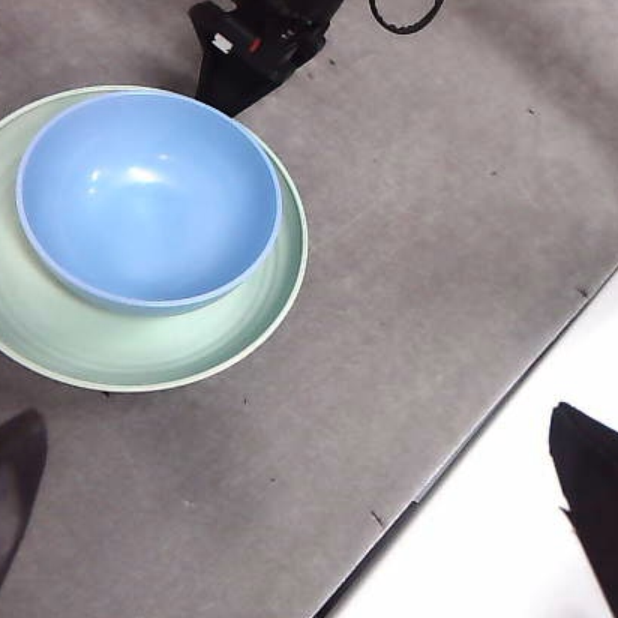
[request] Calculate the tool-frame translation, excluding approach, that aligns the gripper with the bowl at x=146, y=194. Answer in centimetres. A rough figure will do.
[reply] left 9, down 3
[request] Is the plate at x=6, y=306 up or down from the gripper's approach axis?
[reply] down
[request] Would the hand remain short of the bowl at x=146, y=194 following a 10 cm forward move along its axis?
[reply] Yes.
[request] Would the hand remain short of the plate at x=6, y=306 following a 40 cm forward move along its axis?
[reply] No.
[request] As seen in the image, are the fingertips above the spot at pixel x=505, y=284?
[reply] No.
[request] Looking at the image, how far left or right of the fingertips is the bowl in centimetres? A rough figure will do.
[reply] left 9
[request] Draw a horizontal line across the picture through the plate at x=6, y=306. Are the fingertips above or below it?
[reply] Below.
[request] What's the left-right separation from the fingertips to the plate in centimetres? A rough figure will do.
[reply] left 15
